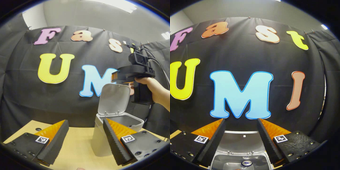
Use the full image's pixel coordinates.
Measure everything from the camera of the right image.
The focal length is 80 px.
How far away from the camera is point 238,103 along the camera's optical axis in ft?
1.164

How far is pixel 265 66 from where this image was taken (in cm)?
39.7

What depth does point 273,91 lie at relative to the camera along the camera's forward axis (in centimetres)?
40.5

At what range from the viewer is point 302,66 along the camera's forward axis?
0.456 m

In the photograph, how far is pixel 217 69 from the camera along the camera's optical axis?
0.348m

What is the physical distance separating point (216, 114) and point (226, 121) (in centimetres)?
7.3

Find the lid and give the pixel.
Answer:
(240,141)

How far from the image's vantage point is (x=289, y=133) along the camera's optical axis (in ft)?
0.234

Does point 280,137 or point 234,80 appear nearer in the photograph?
point 280,137

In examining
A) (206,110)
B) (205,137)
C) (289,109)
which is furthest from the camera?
(289,109)

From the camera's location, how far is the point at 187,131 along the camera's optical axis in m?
0.303

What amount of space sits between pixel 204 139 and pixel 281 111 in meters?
0.464

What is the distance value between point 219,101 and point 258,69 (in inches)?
10.76

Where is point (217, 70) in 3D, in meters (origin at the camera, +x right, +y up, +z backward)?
(-0.190, 0.086, -0.348)

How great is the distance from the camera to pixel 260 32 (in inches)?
16.13

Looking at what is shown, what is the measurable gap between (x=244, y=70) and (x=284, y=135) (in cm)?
35.2

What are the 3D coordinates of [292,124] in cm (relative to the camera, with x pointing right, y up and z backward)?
(33.4, -35.3, -48.8)

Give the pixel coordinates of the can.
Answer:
[246,163]

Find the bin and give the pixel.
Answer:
[221,163]

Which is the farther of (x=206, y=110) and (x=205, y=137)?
(x=206, y=110)
